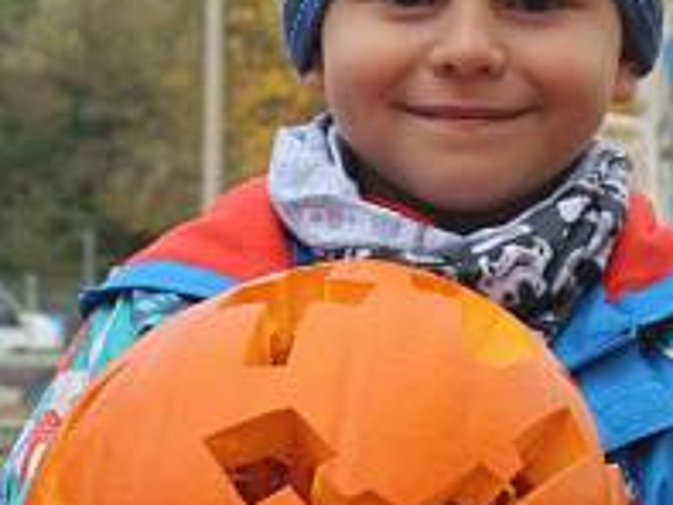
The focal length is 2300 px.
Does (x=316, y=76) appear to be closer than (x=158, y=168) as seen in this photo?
Yes

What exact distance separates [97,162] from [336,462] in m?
57.9

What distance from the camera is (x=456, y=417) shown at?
1.81m

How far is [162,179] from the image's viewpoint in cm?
5671

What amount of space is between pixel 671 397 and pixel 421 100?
361 mm

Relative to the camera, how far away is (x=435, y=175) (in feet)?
7.08

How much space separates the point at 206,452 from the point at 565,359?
436 mm

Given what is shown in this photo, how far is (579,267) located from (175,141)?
2164 inches

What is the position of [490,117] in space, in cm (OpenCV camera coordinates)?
(14, -12, 213)

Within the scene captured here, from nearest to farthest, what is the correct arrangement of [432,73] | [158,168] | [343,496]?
[343,496]
[432,73]
[158,168]

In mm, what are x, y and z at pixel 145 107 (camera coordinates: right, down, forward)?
(-4909, -3726, 59183)

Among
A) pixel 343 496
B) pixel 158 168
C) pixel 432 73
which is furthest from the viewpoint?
pixel 158 168

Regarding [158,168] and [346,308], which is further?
[158,168]

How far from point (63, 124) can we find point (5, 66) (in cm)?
211

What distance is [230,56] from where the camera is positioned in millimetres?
49091

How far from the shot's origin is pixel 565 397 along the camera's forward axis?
1.89m

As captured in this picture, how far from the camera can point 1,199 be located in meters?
60.4

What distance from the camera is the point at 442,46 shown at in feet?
6.88

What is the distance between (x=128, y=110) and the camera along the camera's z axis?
194ft

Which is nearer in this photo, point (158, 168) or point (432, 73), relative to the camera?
point (432, 73)

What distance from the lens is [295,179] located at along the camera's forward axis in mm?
2235

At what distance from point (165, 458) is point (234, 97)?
48.0 metres

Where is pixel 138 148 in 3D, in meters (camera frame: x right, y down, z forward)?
(-4.96, -2.61, 57.78)
